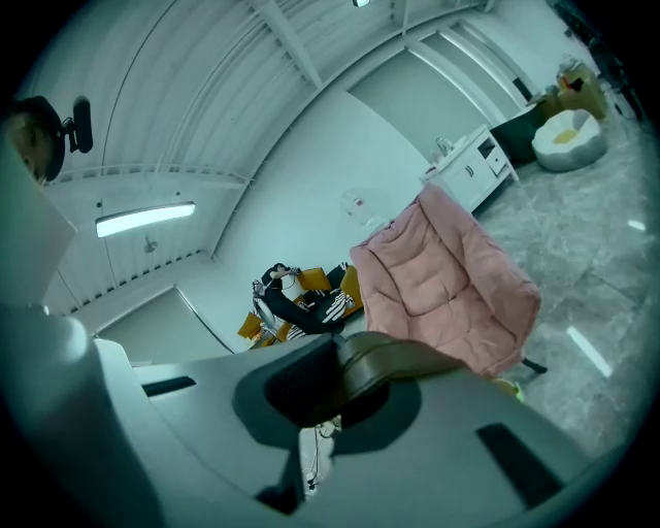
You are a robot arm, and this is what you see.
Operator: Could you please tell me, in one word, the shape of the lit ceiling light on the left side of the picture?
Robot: Rectangular
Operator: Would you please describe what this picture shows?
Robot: A tilted wide-angle view of a white-walled room with a pink padded chair, a person in dark clothing in the background, a white cabinet and a shiny gray floor, with parts of a gripper in the foreground.
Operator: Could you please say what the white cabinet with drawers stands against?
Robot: The white wall
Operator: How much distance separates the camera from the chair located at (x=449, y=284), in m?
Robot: 0.62
